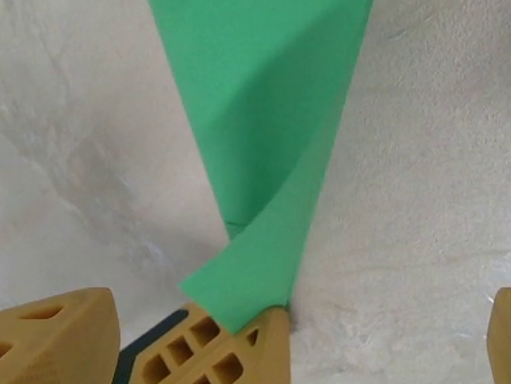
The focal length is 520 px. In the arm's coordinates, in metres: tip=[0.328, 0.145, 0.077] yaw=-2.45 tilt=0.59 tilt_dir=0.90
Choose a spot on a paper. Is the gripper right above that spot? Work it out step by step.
Paper: pixel (262, 88)
Going straight down, the gripper lands at: (441, 137)
Offset right in the image ~ -0.057 m
Offset up in the image ~ -0.002 m
Image right, in the arm's axes = (cos(yaw), sin(yaw)) = (cos(-2.45), sin(-2.45)) = (-0.770, -0.638)
Image up, in the arm's axes = (-sin(yaw), cos(yaw)) = (0.638, -0.770)
Move = offset right * image right + offset up * image up = -0.057 * (-0.770, -0.638) + (-0.002) * (0.638, -0.770) = (0.043, 0.038) m
Target = tip + move = (0.328, 0.145) + (0.043, 0.038) = (0.371, 0.183) m
Length of the move = sqrt(0.043**2 + 0.038**2) = 0.057 m
Lined up (within 0.02 m)? 0.057 >= 0.02, so no
